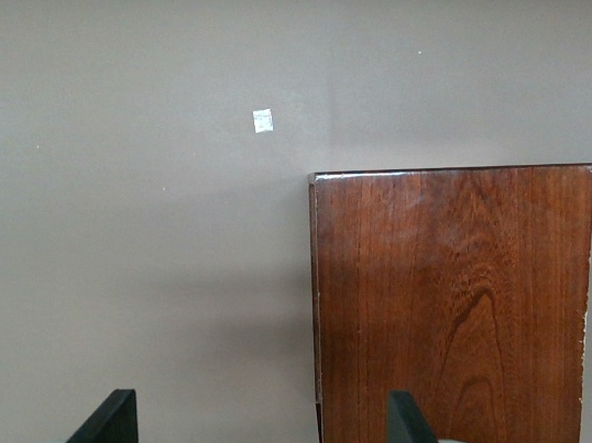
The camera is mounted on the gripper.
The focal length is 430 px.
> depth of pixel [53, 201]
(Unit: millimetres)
594
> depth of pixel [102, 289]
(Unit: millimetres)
607
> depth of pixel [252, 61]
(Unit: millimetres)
578
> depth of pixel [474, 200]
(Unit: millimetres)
391
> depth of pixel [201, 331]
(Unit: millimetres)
615
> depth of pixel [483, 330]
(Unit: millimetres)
404
